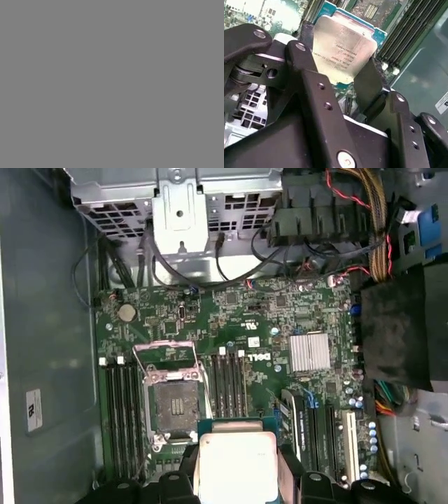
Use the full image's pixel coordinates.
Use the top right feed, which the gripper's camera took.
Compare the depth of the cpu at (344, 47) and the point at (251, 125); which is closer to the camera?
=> It's the cpu at (344, 47).
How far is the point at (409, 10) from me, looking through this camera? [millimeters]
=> Depth: 310 millimeters.
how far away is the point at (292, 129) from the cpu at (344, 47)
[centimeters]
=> My estimate is 8 centimeters.
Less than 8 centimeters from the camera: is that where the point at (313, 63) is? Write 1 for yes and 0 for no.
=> 0
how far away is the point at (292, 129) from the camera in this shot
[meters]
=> Depth: 0.07 meters.
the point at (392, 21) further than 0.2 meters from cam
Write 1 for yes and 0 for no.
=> 1
